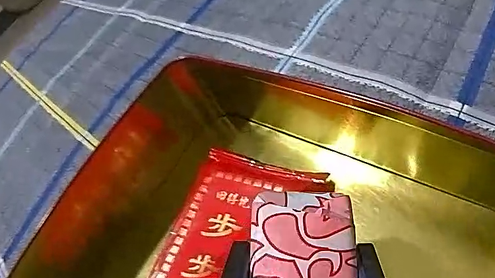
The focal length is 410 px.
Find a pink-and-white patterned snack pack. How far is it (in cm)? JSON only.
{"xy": [303, 244], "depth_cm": 11.1}
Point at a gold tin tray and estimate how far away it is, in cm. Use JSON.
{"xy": [461, 215], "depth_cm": 15.4}
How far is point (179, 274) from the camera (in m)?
0.16
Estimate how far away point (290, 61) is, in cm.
23.3
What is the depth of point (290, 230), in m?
0.11
